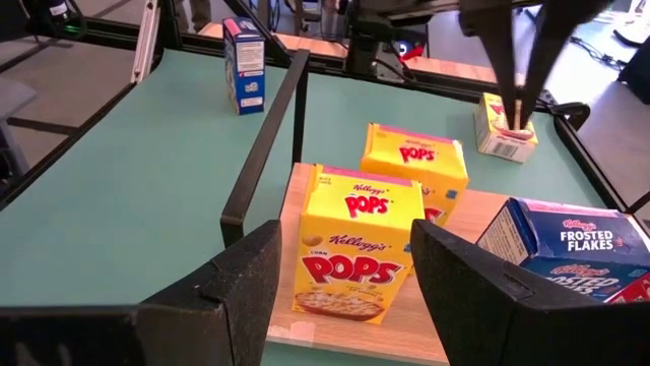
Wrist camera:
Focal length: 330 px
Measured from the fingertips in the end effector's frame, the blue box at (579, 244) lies 0.132 meters to the right, 0.042 meters down and 0.064 meters forward.
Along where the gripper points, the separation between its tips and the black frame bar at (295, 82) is 0.167 meters.
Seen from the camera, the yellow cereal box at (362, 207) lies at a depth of 0.185 meters.
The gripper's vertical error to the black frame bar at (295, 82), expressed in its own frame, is 0.037 meters up.
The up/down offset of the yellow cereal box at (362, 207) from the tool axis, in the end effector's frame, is 0.023 meters down.
